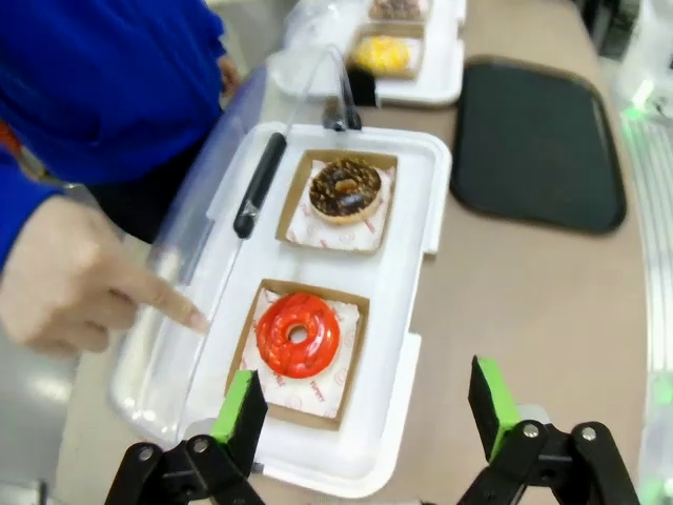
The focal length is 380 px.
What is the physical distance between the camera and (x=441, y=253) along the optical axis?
447 millimetres

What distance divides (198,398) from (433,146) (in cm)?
44.5

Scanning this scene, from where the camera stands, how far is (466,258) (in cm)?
43.8

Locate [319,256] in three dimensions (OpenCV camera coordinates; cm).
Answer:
(-2.2, -0.3, 47.1)

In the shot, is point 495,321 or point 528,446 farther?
point 495,321

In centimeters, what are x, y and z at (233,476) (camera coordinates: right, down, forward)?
(-2.5, 5.3, 8.1)

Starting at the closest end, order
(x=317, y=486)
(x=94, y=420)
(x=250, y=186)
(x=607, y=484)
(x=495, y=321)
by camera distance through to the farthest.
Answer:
(x=607, y=484), (x=250, y=186), (x=317, y=486), (x=495, y=321), (x=94, y=420)

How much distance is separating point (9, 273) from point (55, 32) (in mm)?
382

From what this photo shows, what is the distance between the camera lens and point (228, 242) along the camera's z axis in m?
0.275

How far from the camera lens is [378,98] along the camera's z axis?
55.9cm

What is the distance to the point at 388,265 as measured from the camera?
1.465 ft

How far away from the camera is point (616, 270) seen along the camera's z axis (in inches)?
15.59

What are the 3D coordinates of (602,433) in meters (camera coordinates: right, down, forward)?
(0.071, 0.047, 0.077)

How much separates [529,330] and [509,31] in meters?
0.624

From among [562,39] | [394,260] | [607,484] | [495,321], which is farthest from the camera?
[562,39]

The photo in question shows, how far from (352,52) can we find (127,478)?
0.687 metres

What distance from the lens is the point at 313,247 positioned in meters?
0.462

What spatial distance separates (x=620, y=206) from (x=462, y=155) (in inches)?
9.74

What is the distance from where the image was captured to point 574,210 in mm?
441

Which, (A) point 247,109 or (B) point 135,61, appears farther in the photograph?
(B) point 135,61

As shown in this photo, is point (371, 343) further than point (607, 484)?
Yes

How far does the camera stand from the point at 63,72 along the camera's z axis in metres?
0.377

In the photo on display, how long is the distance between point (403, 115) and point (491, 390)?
52.1 centimetres
